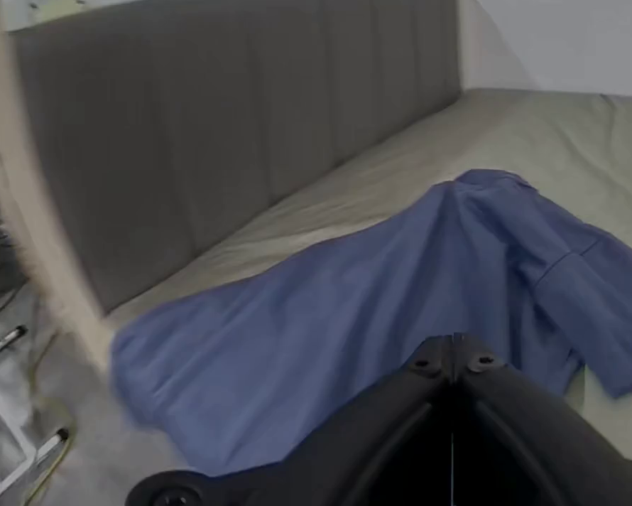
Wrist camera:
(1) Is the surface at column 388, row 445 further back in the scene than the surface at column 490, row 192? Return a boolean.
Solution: false
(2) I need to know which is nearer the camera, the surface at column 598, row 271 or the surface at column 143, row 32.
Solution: the surface at column 598, row 271
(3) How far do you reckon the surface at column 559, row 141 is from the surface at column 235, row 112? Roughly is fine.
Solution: 60 cm
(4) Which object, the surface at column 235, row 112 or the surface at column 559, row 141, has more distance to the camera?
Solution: the surface at column 559, row 141
